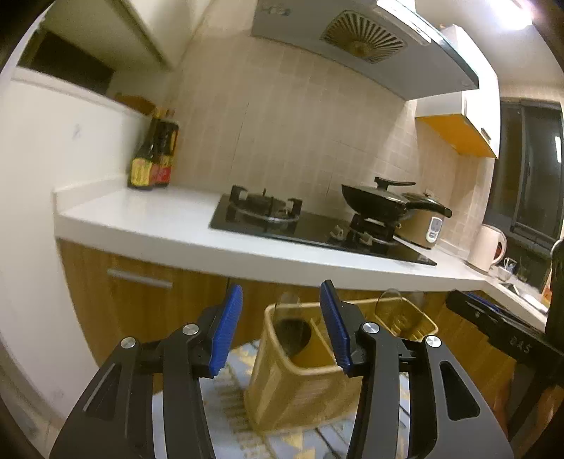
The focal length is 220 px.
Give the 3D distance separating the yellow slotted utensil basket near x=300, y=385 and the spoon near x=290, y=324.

6.0 cm

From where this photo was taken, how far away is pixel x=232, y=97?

76.1 cm

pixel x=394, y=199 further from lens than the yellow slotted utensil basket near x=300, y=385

yes

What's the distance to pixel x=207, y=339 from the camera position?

7.4 cm

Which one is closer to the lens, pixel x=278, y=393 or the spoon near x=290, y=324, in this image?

pixel x=278, y=393

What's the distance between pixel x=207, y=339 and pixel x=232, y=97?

93.7 cm

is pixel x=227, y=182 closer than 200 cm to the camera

yes

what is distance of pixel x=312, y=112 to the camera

84.9 cm

